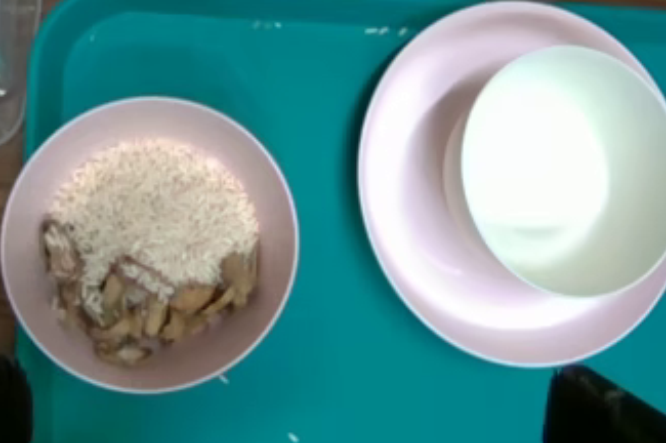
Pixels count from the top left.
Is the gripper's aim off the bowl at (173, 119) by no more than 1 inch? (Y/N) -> N
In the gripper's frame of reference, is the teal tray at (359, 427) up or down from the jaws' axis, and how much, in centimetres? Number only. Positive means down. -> 19.1
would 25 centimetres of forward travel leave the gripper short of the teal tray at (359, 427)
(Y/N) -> N
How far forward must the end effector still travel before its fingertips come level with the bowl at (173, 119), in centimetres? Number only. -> 20.0
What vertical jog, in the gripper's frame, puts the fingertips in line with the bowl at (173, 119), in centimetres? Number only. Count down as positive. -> 4.3
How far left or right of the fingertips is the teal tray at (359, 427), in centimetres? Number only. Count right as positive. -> 3.4
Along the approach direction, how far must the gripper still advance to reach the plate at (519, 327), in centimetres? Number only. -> 19.7
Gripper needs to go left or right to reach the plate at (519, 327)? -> right
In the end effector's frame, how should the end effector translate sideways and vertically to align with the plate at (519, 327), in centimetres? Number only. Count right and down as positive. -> (11.7, 15.6)
